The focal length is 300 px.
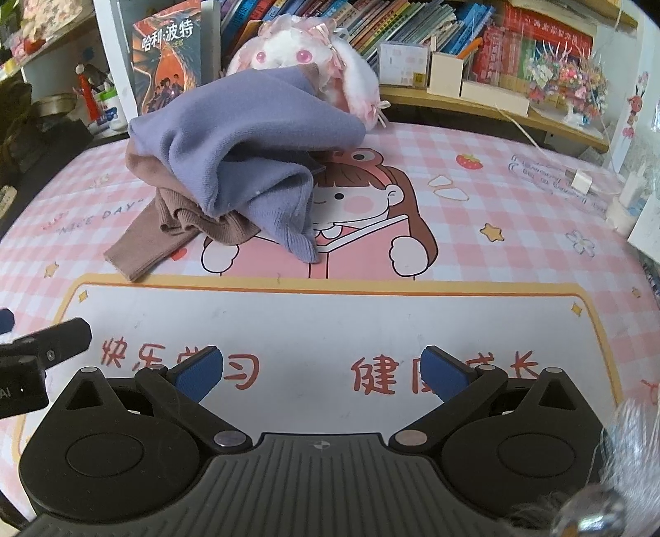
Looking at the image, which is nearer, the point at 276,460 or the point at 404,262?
the point at 276,460

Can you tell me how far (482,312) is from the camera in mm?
205

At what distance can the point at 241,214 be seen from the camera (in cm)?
25.5

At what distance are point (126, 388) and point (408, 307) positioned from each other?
0.184 m

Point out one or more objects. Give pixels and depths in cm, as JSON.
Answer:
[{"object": "white plush rabbit", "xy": [305, 53], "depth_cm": 30.8}, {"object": "pink checked desk mat", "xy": [495, 215], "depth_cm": 27.6}, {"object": "lilac knit garment", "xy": [243, 136], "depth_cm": 21.6}, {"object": "brown ribbed garment", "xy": [165, 231], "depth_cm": 26.2}]

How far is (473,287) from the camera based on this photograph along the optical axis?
21.9 cm

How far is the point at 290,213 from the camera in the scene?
24.2 cm

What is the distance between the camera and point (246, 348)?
198mm

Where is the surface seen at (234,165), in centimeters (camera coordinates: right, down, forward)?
(-6.6, -8.6, 22.3)

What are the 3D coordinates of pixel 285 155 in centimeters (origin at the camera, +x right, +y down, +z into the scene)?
(-3.0, -10.7, 26.0)

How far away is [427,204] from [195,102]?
0.794 feet

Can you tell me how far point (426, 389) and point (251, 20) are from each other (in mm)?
568

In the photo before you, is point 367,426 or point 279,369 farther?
point 279,369

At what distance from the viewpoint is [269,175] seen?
0.240m

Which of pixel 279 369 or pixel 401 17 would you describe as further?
pixel 401 17

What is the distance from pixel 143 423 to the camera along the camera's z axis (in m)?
0.055

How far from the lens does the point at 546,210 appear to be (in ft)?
0.918

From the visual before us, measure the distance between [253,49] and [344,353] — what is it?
39.0 centimetres
